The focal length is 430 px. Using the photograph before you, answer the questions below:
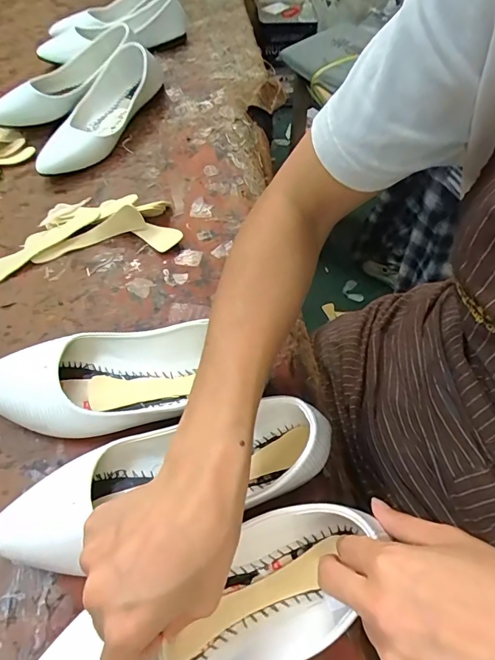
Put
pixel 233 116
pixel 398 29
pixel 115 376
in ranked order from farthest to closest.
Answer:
pixel 233 116, pixel 115 376, pixel 398 29

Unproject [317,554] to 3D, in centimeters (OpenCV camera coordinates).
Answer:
(5.0, 16.0, 30.8)

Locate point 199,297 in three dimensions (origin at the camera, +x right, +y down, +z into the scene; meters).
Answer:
(-0.050, -0.034, 0.455)

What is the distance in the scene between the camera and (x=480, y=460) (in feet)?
1.06

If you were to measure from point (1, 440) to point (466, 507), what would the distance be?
388 millimetres

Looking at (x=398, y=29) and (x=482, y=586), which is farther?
(x=398, y=29)

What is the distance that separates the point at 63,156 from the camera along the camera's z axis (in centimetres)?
56.7

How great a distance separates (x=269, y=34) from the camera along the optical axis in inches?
63.71

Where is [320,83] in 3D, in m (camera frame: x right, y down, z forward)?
(0.182, -0.611, 1.057)

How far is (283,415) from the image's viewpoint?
0.36m

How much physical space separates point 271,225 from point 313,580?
25.3 centimetres

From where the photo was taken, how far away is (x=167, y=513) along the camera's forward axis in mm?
238

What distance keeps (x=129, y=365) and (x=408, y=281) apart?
2.451 feet

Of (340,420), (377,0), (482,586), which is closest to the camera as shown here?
(482,586)

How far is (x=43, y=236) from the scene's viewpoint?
1.673 feet

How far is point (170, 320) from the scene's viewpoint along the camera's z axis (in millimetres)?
443

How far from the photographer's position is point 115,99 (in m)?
0.65

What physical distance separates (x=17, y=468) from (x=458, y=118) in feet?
1.34

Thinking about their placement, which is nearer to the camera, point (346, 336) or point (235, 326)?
point (235, 326)

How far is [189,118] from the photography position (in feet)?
2.12

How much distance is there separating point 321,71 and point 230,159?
65.5 cm

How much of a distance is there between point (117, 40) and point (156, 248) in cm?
37.4
